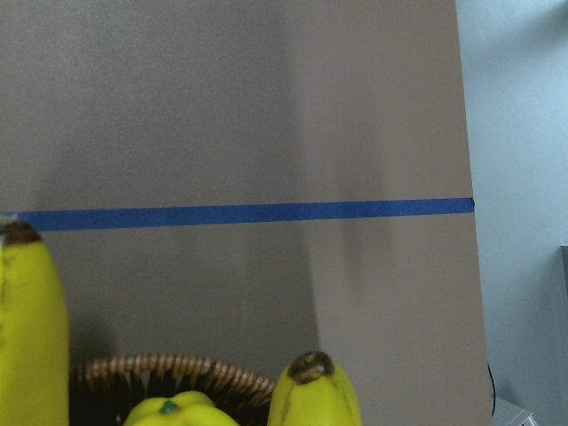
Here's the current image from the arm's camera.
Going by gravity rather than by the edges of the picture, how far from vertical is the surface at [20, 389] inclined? About 48°
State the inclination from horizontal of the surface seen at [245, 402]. About 38°
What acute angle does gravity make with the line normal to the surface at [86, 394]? About 42°
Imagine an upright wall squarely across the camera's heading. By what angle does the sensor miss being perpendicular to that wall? About 16°
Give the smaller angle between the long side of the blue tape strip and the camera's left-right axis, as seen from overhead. About 3°
